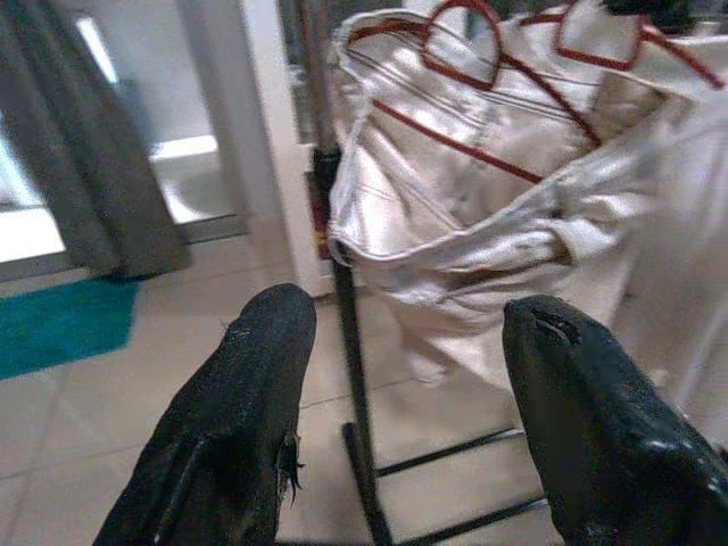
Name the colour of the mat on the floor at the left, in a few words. Teal green
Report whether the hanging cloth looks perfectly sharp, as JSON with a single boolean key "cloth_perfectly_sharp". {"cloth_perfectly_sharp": false}
How far does the spot at pixel (385, 504) lie from the point of view of this shot? about 84.8 cm
Distance of the black rack post at (356, 377) from the lens? about 59.9 cm
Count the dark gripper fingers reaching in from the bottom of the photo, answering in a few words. Two gripper fingers
